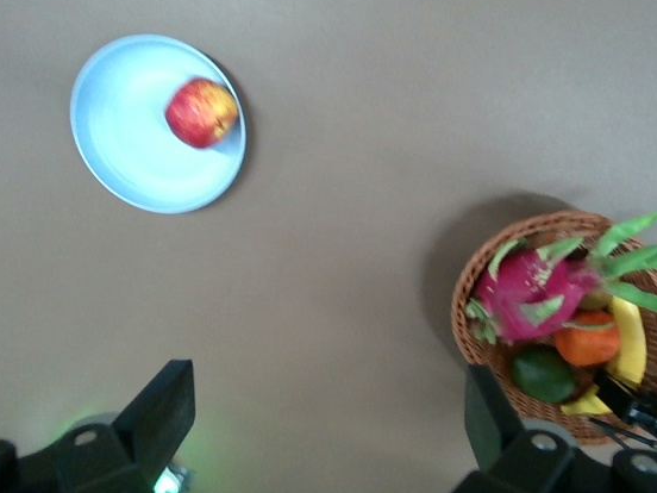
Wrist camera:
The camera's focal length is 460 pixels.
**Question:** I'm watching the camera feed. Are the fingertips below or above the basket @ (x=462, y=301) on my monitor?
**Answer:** Below

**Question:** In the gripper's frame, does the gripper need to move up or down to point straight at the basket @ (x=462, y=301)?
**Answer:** Down

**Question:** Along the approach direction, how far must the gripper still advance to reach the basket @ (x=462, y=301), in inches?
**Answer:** 13.7 in

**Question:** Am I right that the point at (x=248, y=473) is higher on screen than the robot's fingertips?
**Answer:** No

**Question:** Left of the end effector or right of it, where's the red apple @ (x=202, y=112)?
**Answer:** Left

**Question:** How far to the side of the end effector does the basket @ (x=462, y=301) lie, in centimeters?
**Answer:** Right 12.5 cm

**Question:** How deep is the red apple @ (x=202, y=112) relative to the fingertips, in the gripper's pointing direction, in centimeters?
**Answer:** 31.6 cm

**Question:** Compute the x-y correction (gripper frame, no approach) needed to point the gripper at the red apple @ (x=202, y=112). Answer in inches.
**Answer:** Left 5.9 in and up 5.5 in

